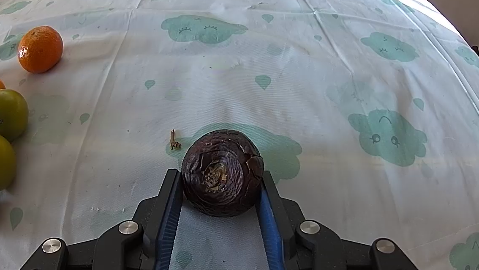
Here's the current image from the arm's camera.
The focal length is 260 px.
(1) Give me the depth of the tangerine @ (39, 49). (Unit: m) Just the number.
Solution: 0.164
(2) How broad is the wrinkled dark passion fruit @ (222, 165)? (Unit: m) Just the number.
Solution: 0.035
(3) If I'm looking through this camera, how far away is the wrinkled dark passion fruit @ (222, 165)? (Unit: m) Just the number.
Solution: 0.106
(4) What distance separates the wrinkled dark passion fruit @ (222, 165) from the tangerine @ (39, 49)? (Unit: m) Just the number.
Solution: 0.168
